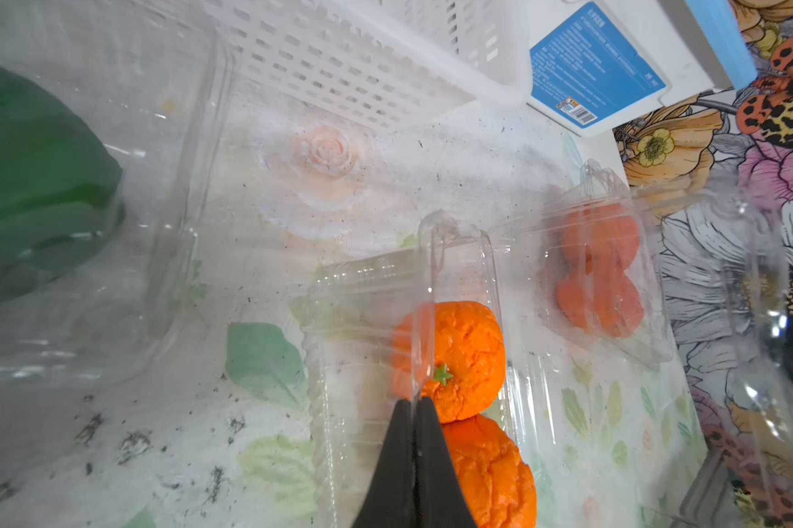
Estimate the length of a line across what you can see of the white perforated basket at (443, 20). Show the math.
Actual size ≈ 16.3 cm
Opposite edges: (236, 52), (528, 52)
Size in the image = 528 - 236 = 292 px
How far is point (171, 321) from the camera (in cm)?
14.0
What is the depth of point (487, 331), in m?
0.18
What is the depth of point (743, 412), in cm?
48.6
